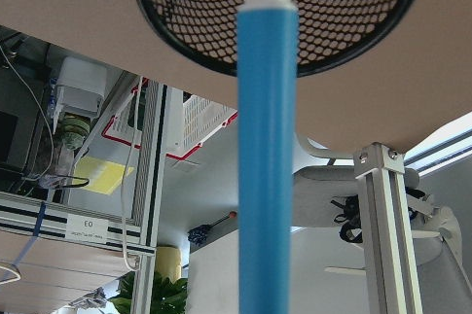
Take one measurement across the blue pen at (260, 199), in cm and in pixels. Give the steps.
Real size ≈ 1.2 cm
Edges: (238, 199), (291, 199)
Size in the image = 291 - 238 = 53 px
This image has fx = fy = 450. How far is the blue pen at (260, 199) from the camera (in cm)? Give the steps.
Distance = focal length * real size / size in the image = 450 * 1.2 / 53 = 10.2 cm
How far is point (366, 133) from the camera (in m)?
0.403
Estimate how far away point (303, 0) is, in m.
0.185
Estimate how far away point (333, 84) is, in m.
0.342
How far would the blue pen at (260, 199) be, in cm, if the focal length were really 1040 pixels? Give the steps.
Distance = focal length * real size / size in the image = 1040 * 1.2 / 53 = 23.5 cm
